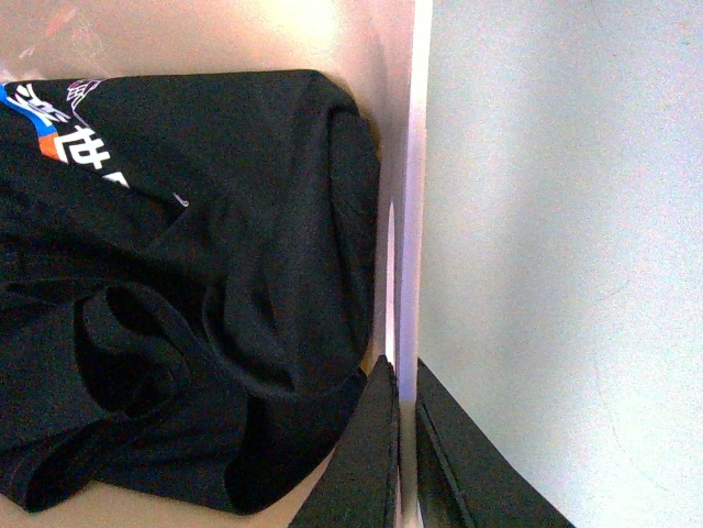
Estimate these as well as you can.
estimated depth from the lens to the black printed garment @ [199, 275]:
27 centimetres.
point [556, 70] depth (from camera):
35 centimetres.
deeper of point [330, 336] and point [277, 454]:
Point [277, 454].
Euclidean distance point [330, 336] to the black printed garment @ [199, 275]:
11 centimetres.
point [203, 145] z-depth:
24 centimetres.
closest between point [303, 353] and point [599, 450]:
Point [303, 353].
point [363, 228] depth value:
21 centimetres.
